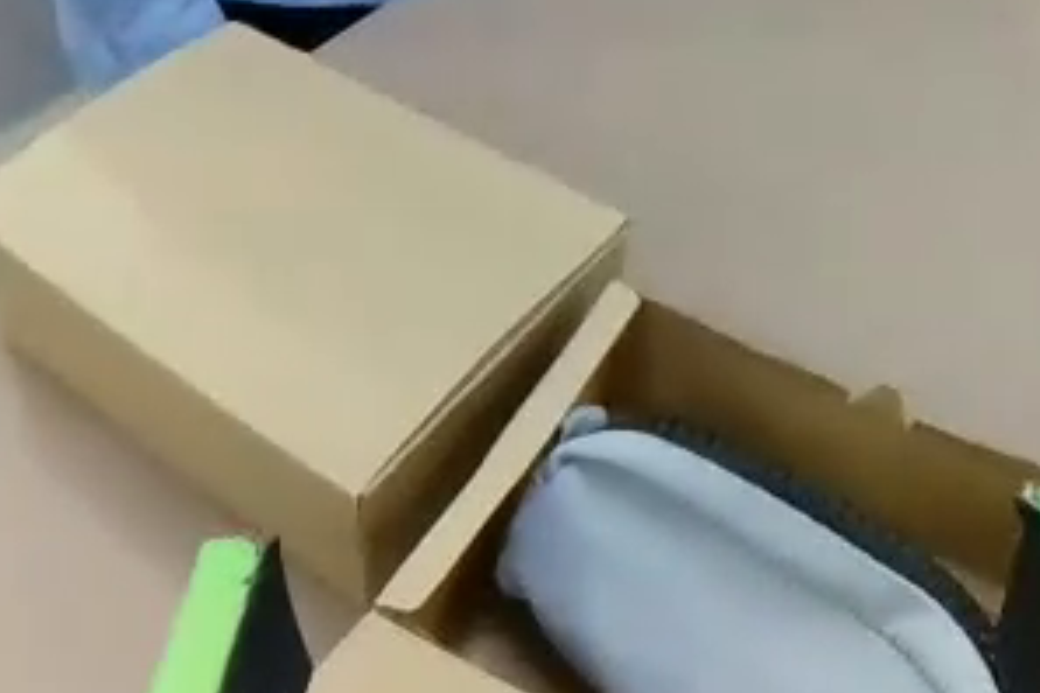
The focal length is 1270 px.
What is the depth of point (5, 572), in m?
0.485
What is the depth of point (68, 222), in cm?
51.1
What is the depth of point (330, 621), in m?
0.493
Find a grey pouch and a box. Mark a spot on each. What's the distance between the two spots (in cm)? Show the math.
Grey pouch: at (793, 652), depth: about 41.7 cm
Box: at (302, 292), depth: about 50.0 cm
Offset in the image plane: about 22.0 cm
Depth offset = 50.0 - 41.7 = 8.3 cm
Straight-line distance = sqrt(offset in the image plane^2 + depth offset^2) = sqrt(22.0^2 + 8.3^2) = 23.5 cm
